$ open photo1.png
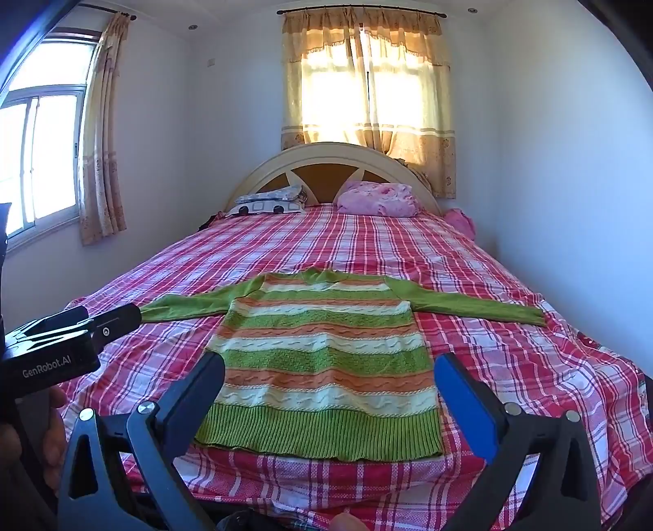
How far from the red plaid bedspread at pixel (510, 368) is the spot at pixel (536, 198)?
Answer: about 1.84 meters
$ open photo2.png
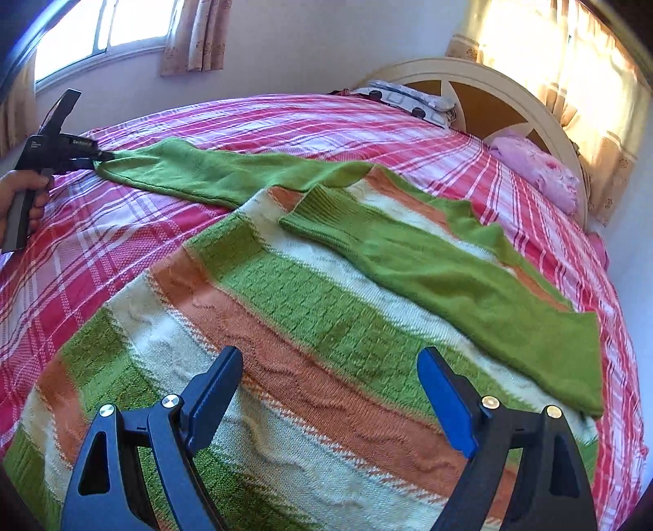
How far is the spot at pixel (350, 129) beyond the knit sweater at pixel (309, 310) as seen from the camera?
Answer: about 0.36 meters
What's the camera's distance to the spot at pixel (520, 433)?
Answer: about 0.05 meters
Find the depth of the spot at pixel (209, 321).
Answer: about 0.14 meters
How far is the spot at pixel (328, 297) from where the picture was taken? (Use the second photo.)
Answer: about 0.16 meters
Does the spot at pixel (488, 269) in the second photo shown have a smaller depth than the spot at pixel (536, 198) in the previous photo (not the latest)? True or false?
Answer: true
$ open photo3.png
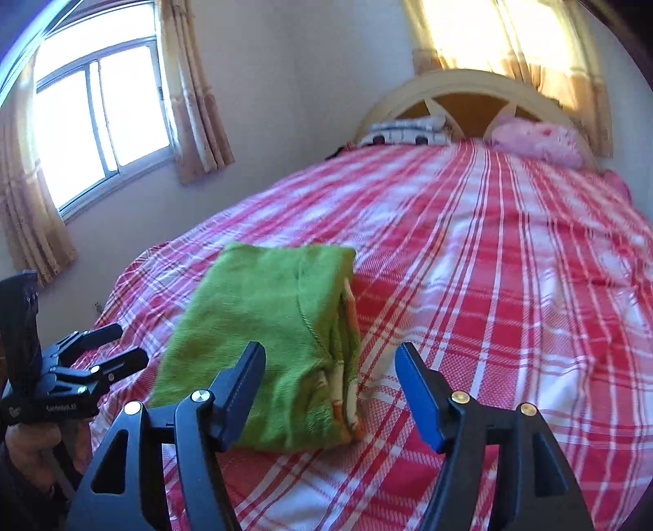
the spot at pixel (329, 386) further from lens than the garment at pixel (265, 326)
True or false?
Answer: false
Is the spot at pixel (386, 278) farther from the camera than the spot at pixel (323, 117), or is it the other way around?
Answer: the spot at pixel (323, 117)
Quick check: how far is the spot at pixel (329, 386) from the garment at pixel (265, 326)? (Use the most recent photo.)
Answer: about 0.09 meters
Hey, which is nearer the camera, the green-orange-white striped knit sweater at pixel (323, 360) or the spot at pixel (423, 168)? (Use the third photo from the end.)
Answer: the green-orange-white striped knit sweater at pixel (323, 360)
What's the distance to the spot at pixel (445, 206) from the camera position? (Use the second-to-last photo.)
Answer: about 0.31 meters
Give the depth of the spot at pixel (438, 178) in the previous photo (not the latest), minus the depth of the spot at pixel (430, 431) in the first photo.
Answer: 0.13 meters
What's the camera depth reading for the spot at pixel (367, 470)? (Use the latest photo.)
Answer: about 0.15 meters
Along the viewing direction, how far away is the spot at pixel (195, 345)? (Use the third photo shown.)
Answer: about 0.22 meters
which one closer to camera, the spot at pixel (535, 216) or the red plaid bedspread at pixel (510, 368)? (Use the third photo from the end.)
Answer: the red plaid bedspread at pixel (510, 368)
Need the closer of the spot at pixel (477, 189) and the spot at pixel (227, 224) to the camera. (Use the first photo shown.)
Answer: the spot at pixel (227, 224)
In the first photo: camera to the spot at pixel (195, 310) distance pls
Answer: about 0.56 meters
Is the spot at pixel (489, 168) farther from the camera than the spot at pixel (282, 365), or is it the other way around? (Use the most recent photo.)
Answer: the spot at pixel (489, 168)
